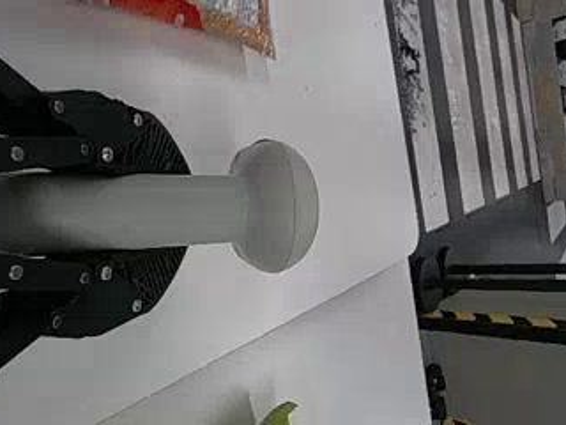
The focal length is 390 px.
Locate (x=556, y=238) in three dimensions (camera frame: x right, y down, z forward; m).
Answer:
(4.408, 0.416, 5.909)

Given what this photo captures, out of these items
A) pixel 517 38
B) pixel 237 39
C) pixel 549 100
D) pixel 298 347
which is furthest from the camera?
pixel 549 100

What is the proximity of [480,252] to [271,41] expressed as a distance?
3236mm

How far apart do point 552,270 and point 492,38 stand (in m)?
2.959

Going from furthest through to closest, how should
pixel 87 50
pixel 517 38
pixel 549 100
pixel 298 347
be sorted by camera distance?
1. pixel 549 100
2. pixel 517 38
3. pixel 298 347
4. pixel 87 50

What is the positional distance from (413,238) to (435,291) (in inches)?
76.06

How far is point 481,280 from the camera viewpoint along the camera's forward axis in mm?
2000

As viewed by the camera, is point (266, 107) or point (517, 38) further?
point (517, 38)

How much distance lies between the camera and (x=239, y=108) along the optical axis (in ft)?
1.083

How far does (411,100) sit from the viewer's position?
7.674 feet

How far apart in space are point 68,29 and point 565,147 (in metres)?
7.905

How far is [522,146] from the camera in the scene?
4596 millimetres

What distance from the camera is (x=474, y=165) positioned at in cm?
314.5

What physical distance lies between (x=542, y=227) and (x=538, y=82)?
2.277 metres

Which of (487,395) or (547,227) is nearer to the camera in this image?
(487,395)

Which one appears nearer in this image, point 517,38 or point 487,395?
point 487,395

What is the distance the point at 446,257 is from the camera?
2491 millimetres

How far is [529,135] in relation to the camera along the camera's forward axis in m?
4.959

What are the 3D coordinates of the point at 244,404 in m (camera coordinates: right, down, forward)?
(-0.035, 0.181, 0.363)

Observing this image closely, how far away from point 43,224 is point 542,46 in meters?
7.641

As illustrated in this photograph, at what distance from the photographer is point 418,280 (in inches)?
84.88

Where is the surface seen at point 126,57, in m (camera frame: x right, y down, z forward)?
(-0.105, -0.104, 0.262)

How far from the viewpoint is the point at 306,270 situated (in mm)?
373
